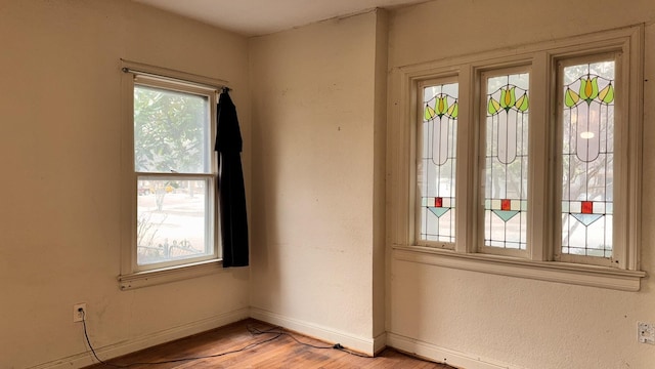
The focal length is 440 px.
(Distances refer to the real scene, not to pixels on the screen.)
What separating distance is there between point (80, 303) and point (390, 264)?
2.13 metres

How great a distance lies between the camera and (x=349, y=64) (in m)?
3.29

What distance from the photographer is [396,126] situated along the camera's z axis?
322cm

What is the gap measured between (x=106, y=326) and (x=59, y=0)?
213 centimetres

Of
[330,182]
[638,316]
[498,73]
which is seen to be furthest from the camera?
[330,182]

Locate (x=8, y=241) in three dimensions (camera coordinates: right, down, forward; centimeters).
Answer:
(-186, 33, 256)

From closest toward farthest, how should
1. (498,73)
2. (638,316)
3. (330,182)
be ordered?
(638,316) → (498,73) → (330,182)

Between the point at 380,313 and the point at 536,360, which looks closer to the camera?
the point at 536,360

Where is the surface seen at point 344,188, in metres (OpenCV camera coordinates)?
(0.13, 0.03, 3.34)

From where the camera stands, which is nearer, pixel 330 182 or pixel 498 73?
pixel 498 73

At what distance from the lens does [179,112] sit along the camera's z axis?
3.43m

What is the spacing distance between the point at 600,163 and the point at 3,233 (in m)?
3.46

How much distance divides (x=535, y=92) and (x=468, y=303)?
1.41 metres

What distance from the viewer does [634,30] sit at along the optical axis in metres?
2.35

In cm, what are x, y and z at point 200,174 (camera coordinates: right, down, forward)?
(-103, -8, 354)

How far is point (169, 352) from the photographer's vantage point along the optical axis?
3168 mm

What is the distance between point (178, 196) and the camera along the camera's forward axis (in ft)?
11.3

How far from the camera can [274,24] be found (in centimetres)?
354

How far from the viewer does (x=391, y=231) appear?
3256 millimetres

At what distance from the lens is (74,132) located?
2.82m

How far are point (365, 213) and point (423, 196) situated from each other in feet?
1.43

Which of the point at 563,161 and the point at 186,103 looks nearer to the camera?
the point at 563,161

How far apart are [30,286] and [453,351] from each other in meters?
2.72
